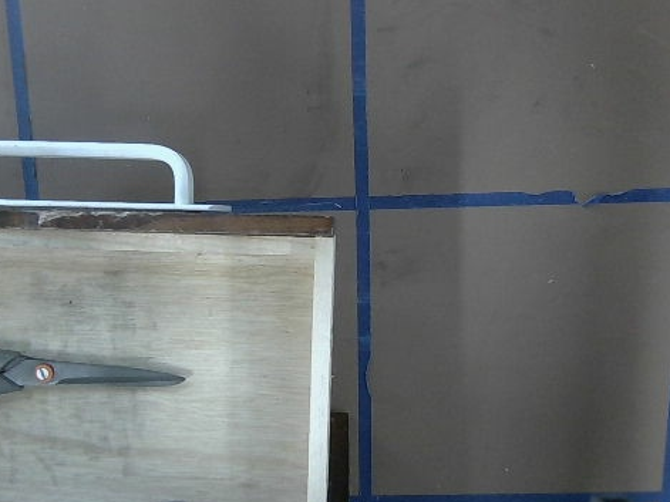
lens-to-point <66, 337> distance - 38.2 cm
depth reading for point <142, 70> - 47.3 cm
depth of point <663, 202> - 47.5 cm
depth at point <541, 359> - 49.8 cm
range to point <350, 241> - 48.8 cm
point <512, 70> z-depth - 46.4 cm
